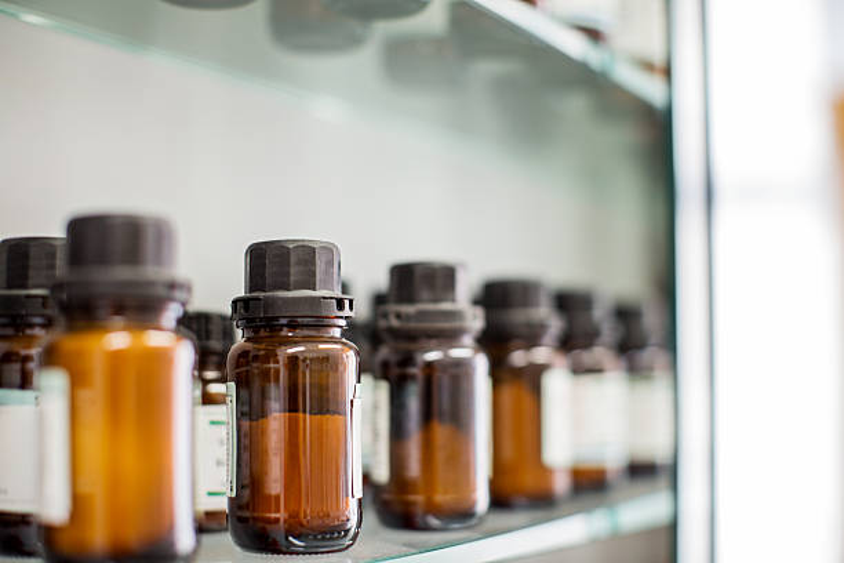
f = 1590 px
line length the amber glass bottle at x=294, y=403 to the brown bottle base at x=290, y=540 = 1.9 inches
farther one between pixel x=163, y=131 and the brown bottle base at x=290, y=540 = pixel x=163, y=131
distance from the plastic lid at x=122, y=260 to the bottle neck at x=123, y=313 = 0.7 inches
